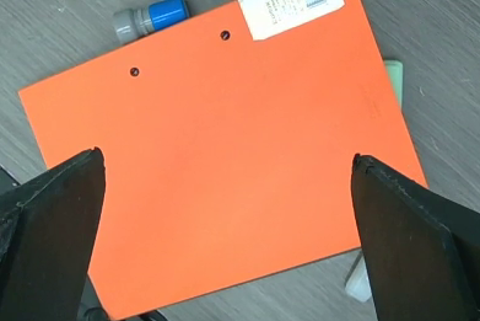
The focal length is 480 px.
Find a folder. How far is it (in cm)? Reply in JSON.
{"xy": [228, 133], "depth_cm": 41.6}
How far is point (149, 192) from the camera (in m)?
0.432
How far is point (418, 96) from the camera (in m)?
0.429
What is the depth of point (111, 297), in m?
0.447
